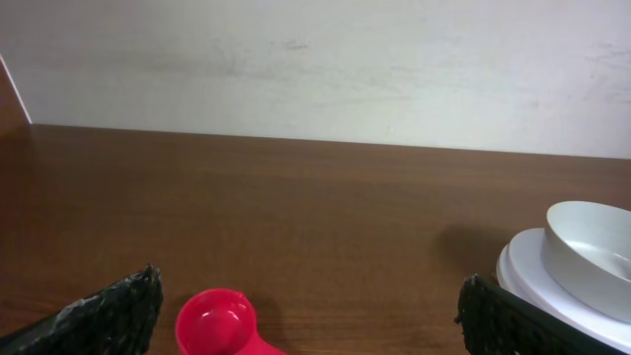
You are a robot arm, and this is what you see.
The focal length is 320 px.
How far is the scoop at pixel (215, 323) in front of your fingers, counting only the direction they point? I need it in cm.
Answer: 10.9 centimeters from the fingertips.
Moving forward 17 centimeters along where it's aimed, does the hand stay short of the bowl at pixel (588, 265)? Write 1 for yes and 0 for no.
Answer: 0
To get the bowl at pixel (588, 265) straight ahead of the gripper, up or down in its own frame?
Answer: Move the gripper down.
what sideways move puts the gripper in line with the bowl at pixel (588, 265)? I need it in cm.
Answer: I'd say 21.0 centimeters to the right.
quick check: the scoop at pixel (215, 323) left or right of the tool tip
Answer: Left for the scoop at pixel (215, 323).
